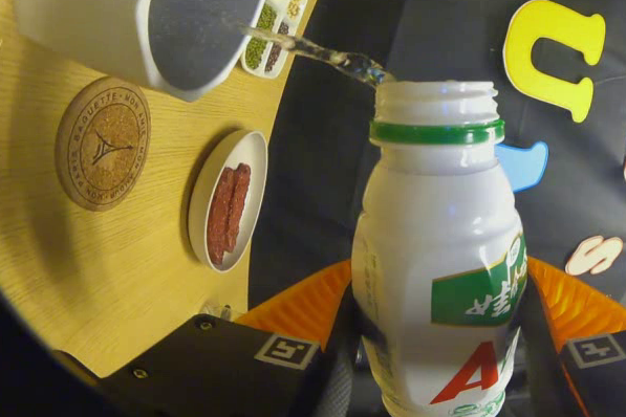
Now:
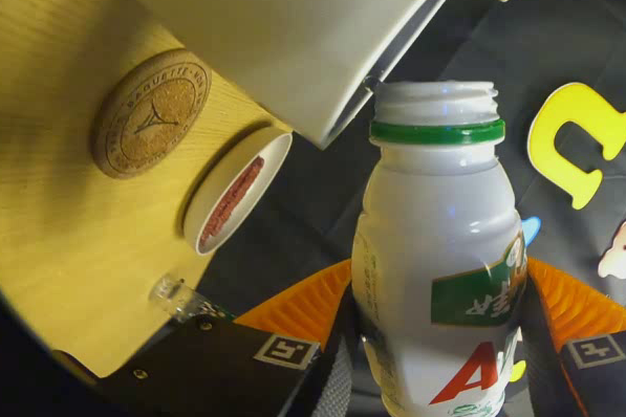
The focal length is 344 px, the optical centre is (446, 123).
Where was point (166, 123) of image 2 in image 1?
[119, 148]
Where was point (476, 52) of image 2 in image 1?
[424, 1]
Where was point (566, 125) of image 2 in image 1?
[539, 41]
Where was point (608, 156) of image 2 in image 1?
[592, 61]
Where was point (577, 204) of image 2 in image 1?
[578, 118]
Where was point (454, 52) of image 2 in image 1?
[403, 7]
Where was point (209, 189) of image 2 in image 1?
[197, 206]
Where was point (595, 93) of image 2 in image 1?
[556, 5]
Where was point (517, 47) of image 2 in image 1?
out of view
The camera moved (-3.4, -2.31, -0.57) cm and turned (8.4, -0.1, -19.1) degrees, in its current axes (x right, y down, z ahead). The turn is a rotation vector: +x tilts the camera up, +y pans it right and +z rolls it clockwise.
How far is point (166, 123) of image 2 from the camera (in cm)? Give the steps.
Same point in image 1: (119, 148)
Lens distortion: too large to triangulate
Depth by eye ≈ 11.6 cm
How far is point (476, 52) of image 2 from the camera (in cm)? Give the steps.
Same point in image 1: (424, 1)
Lens distortion: too large to triangulate
Depth by eye ≈ 81.2 cm
